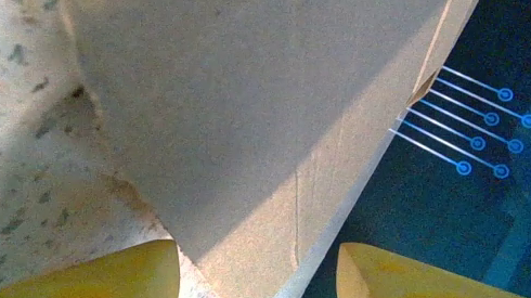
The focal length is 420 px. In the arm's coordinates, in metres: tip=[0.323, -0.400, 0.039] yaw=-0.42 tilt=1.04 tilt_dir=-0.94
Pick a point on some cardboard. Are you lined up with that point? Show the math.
Cardboard: pixel (248, 83)
Where the gripper would land if it went straight down: (191, 218)
Gap right in the picture ~ 0.024 m
Gap up in the picture ~ 0.026 m
Picture right, in the arm's axes = (cos(yaw), sin(yaw)) = (cos(-0.42), sin(-0.42)) = (0.913, -0.408)
Picture up, in the arm's axes = (-sin(yaw), cos(yaw)) = (0.408, 0.913)
Move = gap right * picture right + gap up * picture up = 0.024 * (0.913, -0.408) + 0.026 * (0.408, 0.913) = (0.033, 0.014) m
New position = tip + move = (0.323, -0.400) + (0.033, 0.014) = (0.356, -0.386) m
Distance to move = sqrt(0.033**2 + 0.014**2) = 0.036 m
Lined up (within 0.02 m)? 0.036 >= 0.02, so no
